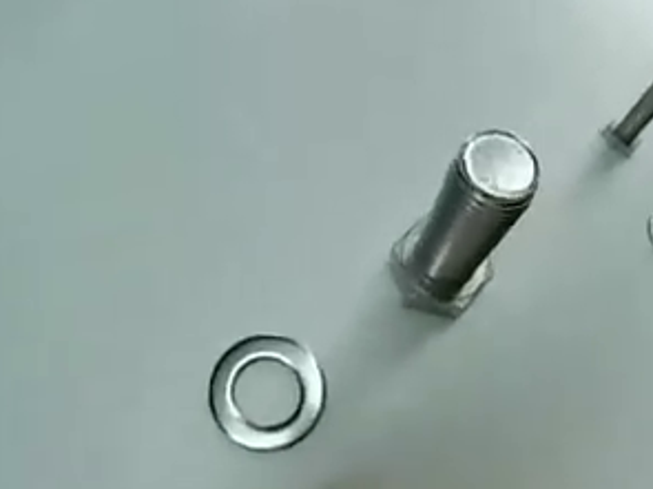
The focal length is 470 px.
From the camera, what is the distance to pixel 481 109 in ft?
0.60

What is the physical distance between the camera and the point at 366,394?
13.9cm

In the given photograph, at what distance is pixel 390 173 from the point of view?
6.66 inches

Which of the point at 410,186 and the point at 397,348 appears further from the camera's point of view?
the point at 410,186

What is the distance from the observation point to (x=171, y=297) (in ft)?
0.50

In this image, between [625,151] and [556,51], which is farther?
[556,51]

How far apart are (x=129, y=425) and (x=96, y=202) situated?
0.09 m

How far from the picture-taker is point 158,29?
0.678 ft

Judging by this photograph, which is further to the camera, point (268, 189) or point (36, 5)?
point (36, 5)

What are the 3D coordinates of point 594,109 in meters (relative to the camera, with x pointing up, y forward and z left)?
(0.068, 0.185, -0.120)

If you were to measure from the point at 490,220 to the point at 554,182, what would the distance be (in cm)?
9.2

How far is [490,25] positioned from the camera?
20.4cm

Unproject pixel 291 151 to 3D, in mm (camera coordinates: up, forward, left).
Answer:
(35, 174, 13)

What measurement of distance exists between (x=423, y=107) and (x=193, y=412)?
0.467ft

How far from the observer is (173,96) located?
0.615 ft

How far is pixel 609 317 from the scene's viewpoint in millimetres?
147

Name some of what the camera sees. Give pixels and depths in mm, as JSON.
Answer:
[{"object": "flat silver washer", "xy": [266, 394], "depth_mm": 140}, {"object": "thin grey bolt", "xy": [645, 102], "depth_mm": 151}, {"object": "large upright threaded steel stud", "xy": [468, 220], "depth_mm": 100}]

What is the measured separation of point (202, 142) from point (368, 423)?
121mm
